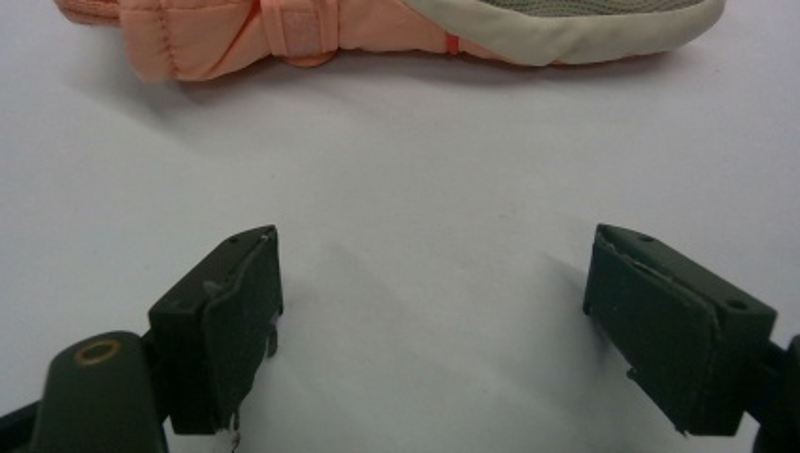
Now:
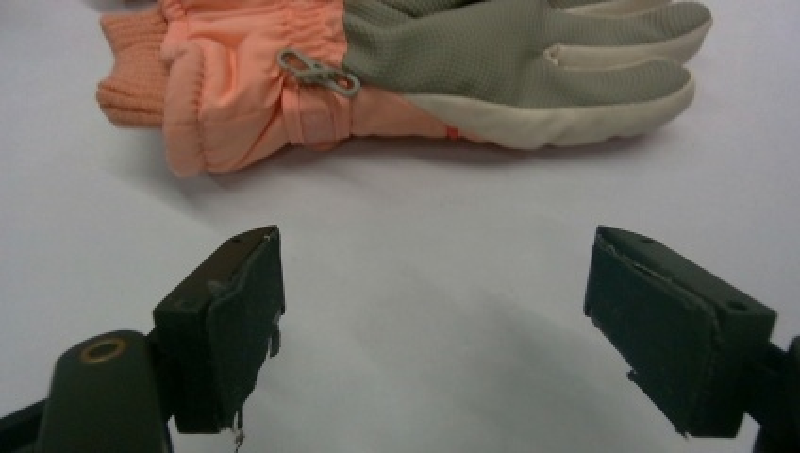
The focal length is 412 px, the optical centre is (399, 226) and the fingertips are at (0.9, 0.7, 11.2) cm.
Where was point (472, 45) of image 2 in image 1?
out of view
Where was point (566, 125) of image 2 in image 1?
[579, 36]
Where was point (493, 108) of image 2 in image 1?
[499, 12]
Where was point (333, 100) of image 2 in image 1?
out of view
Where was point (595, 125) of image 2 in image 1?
[611, 37]
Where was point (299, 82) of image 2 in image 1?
out of view
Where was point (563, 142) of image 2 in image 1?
[574, 59]
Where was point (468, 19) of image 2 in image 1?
out of view
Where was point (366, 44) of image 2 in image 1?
out of view
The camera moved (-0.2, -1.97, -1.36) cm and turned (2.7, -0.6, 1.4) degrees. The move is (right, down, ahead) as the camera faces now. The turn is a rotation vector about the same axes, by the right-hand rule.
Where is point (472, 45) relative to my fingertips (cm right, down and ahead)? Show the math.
Match in image 1: out of view, so can't triangulate
Depth ≈ 13.7 cm
Right of the camera = (x − centre x) × depth ÷ focal length = (472 − 399) × 13.7 ÷ 412 = 2.4 cm
Down from the camera = (y − centre y) × depth ÷ focal length = (45 − 226) × 13.7 ÷ 412 = -6.0 cm
From the fingertips = (right, down, depth) − fingertips = (2.4, -6.0, 13.7) − (0.9, 0.7, 11.2) = (1.5, -6.7, 2.5) cm
Between the fingers? no
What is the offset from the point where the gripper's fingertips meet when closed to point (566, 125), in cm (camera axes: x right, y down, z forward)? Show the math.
Match in image 1: (579, 36)
Lens distortion: small
Without the rotation = (579, 36) rotated by (-2.7, 0.6, -1.4) degrees = (576, 54)
Disparity in y = 54 − 125 = -71 px
Pixels from centre = 54 − 226 = -172 px
Depth = (focal length × move down − pixels from centre × move ahead) ÷ disparity = (412 × (-1.97) − (-172) × (-1.36)) ÷ (-71) = (-811.64 − 233.92) ÷ (-71) = -1045.56 ÷ (-71) = 14.7 cm
Right of the camera = (x − centre x) × depth ÷ focal length = (566 − 399) × 14.7 ÷ 412 = 6.0 cm
Down from the camera = (y − centre y) × depth ÷ focal length = (125 − 226) × 14.7 ÷ 412 = -3.6 cm
From the fingertips = (right, down, depth) − fingertips = (6.0, -3.6, 14.7) − (0.9, 0.7, 11.2) = (5.1, -4.3, 3.5) cm
Between the fingers? no
